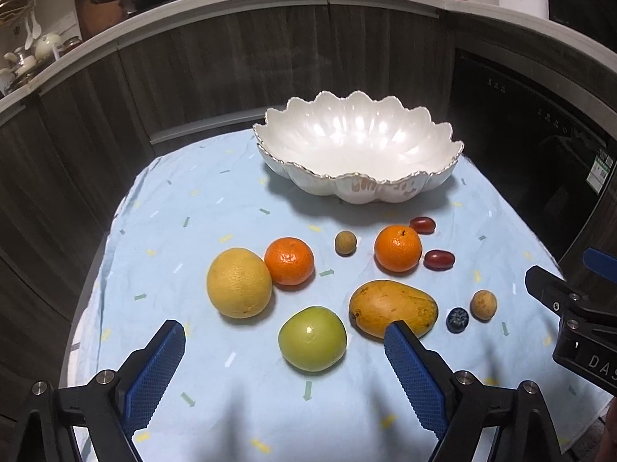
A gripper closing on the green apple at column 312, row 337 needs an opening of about 4.7 cm.
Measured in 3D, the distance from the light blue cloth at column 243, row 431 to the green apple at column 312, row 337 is 8.9 cm.
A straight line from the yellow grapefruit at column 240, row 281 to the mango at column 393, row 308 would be 11.6 cm long.
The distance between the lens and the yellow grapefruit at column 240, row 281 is 19.5 cm.
